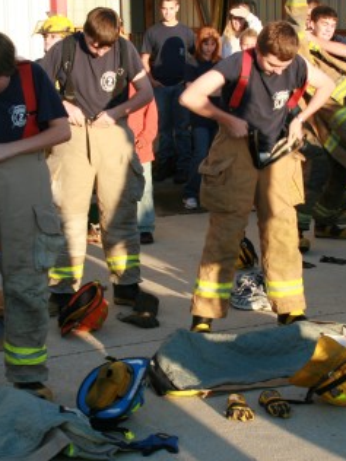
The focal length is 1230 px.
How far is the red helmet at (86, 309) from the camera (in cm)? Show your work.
Endpoints: (89, 282), (89, 333)
Actual span ≈ 30.4 cm
Apparent span = 333 - 282 = 51 px
Depth = focal length * actual span / apparent span = 1230 * 30.4 / 51 = 733.2 cm
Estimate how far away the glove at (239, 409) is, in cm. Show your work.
Endpoints: (224, 413), (254, 413)
Actual span ≈ 14.4 cm
Apparent span = 254 - 224 = 30 px
Depth = focal length * actual span / apparent span = 1230 * 14.4 / 30 = 590.4 cm
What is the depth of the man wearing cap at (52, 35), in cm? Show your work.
Endpoints: (43, 49), (74, 26)
Actual span ≈ 27.1 cm
Apparent span = sqrt((74 - 43)^2 + (49 - 26)^2) = 39 px
Depth = focal length * actual span / apparent span = 1230 * 27.1 / 39 = 854.7 cm
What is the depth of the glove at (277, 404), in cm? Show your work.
Endpoints: (262, 391), (288, 418)
Actual span ≈ 18.2 cm
Apparent span = sqrt((288 - 262)^2 + (418 - 391)^2) = 37 px
Depth = focal length * actual span / apparent span = 1230 * 18.2 / 37 = 605.0 cm
